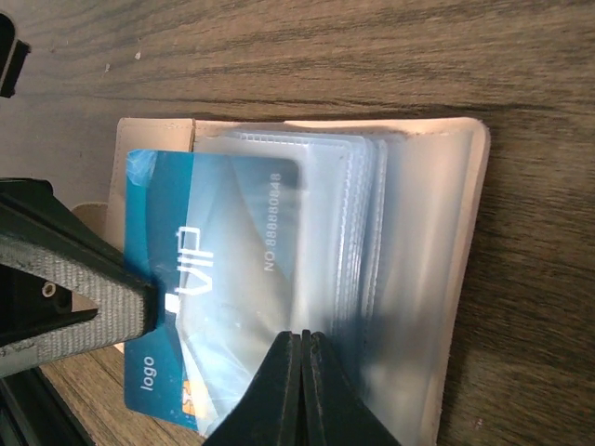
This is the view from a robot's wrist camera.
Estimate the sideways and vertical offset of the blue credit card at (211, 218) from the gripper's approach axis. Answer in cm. left 2.6 cm, up 2.8 cm
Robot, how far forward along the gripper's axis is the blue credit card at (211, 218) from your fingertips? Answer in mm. approx. 24 mm
